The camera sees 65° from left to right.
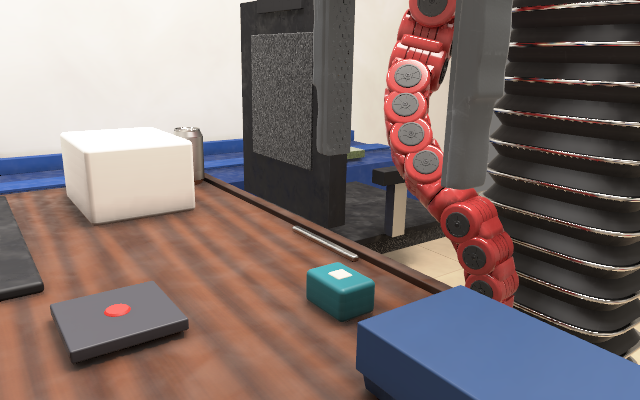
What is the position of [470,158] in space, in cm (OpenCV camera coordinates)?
(6.1, -1.7, 20.4)

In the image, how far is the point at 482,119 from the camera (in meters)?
0.203

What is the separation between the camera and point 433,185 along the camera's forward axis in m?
0.839

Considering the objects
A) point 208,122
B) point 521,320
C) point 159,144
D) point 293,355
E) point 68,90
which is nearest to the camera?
point 521,320

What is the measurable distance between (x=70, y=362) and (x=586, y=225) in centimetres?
83.9

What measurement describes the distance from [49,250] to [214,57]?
1838mm

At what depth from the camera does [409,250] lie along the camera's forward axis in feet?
9.563

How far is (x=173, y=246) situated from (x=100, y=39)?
168.4 centimetres

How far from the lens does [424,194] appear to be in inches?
33.29

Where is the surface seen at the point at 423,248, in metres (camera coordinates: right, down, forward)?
(0.602, 0.282, 2.950)

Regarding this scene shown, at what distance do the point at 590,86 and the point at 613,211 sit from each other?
223 millimetres

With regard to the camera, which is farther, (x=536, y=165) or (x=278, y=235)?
(x=536, y=165)

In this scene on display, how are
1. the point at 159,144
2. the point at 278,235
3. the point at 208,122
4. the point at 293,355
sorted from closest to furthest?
the point at 293,355 → the point at 278,235 → the point at 159,144 → the point at 208,122

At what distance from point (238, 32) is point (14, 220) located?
1.840 m

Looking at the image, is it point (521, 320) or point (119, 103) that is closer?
point (521, 320)

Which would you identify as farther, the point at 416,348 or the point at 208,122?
the point at 208,122

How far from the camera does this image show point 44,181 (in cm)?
180.0

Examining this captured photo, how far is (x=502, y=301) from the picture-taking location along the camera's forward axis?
81.2 cm

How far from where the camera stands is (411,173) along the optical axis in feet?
2.782

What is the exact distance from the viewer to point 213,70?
7.932 feet

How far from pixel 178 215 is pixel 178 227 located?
2.67 inches

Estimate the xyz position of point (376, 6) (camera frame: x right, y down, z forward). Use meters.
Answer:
(0.323, -1.105, 2.894)

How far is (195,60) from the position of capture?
2.356m
